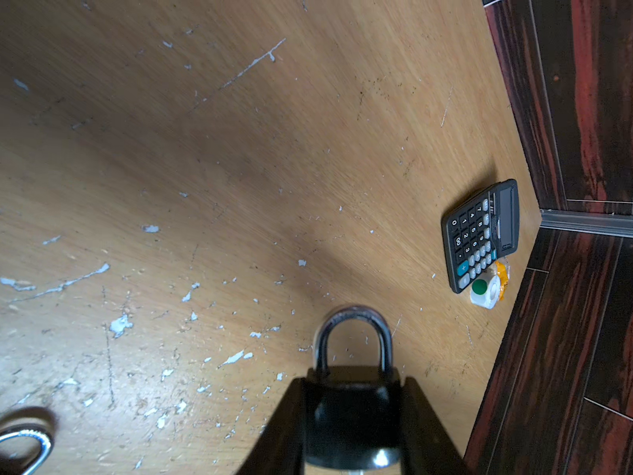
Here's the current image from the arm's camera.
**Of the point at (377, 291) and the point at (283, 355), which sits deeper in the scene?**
point at (377, 291)

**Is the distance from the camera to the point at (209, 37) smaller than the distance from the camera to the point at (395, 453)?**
no

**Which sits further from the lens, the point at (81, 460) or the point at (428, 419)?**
point at (81, 460)

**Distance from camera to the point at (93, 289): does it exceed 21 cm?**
no

